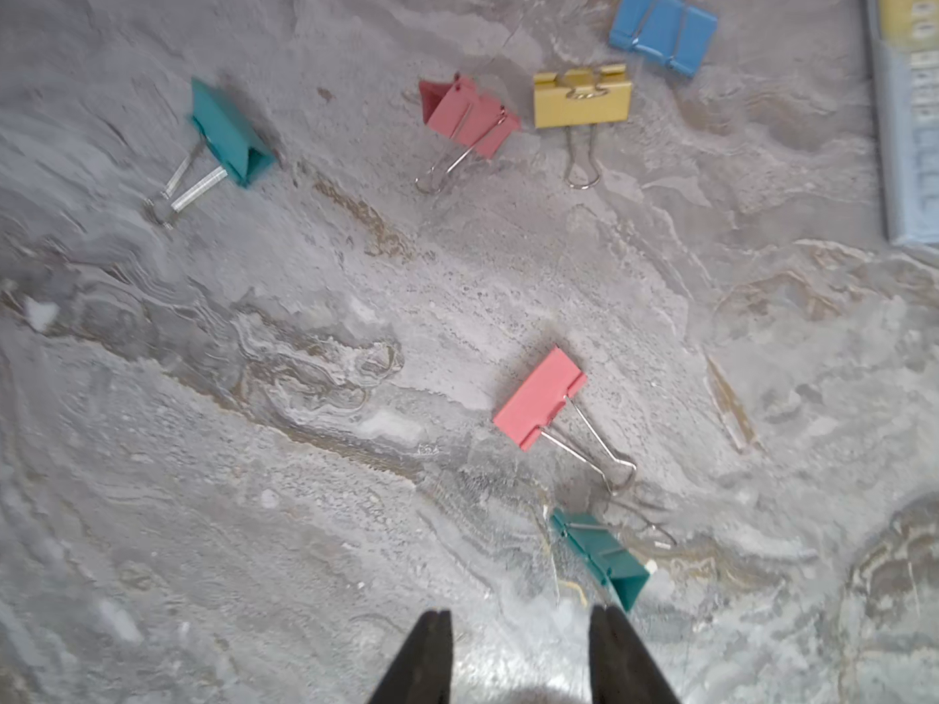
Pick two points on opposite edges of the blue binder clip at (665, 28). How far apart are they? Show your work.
Actual span ~ 5.1 cm
Endpoints: (618, 9), (708, 45)
Apparent span = sqrt((708 - 618)**2 + (45 - 9)**2) = 97 px
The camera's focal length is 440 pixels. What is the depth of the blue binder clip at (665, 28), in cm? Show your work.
Distance = focal length * actual span / apparent span = 440 * 5.1 / 97 = 23.1 cm
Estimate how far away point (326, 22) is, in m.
0.264
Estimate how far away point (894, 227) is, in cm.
22.6
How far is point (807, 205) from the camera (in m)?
0.240
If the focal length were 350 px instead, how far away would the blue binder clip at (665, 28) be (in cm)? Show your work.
Distance = focal length * actual span / apparent span = 350 * 5.1 / 97 = 18.4 cm
